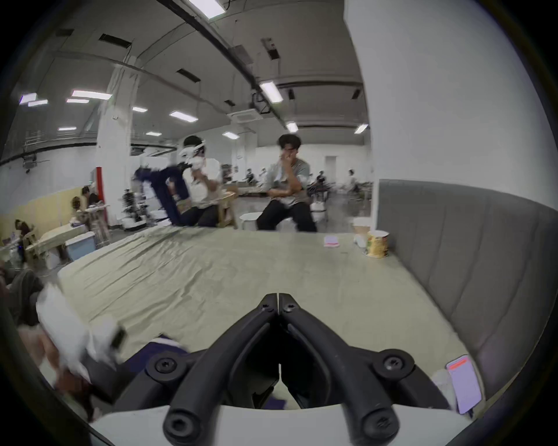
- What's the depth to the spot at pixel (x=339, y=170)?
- Depth: 794.2 cm.
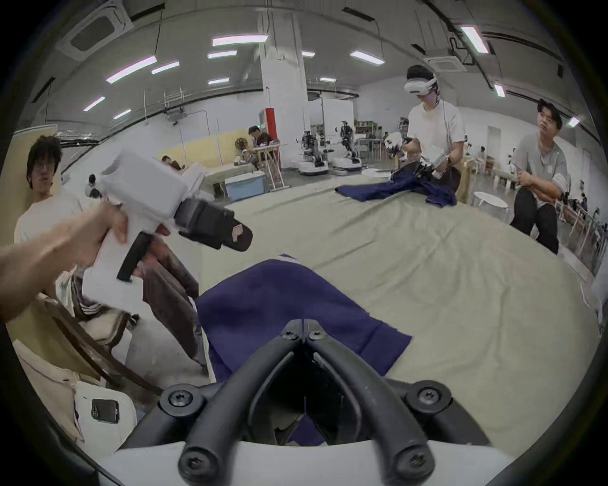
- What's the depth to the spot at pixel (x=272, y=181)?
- Depth: 291.1 cm.
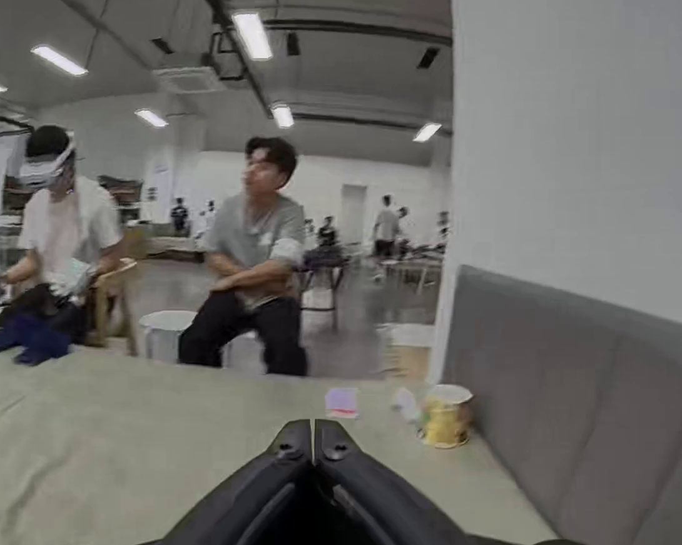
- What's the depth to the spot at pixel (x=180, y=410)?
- Depth: 73.0 cm.
